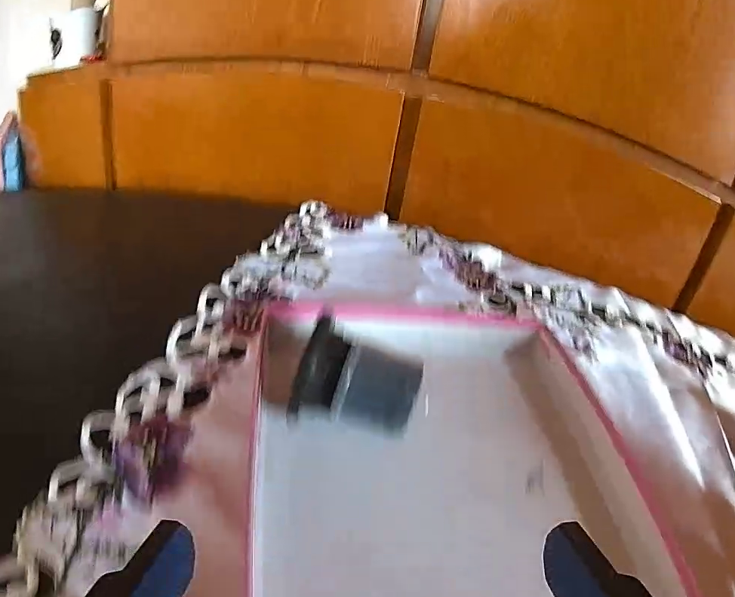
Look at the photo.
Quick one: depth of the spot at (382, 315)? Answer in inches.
11.6 inches.

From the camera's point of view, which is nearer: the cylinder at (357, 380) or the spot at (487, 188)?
The cylinder at (357, 380).

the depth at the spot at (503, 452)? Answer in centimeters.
23.8 centimeters.

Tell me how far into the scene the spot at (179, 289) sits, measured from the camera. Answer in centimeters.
34.3 centimeters.

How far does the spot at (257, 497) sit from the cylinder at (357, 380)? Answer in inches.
3.0 inches.

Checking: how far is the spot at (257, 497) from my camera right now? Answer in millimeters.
194 millimeters.

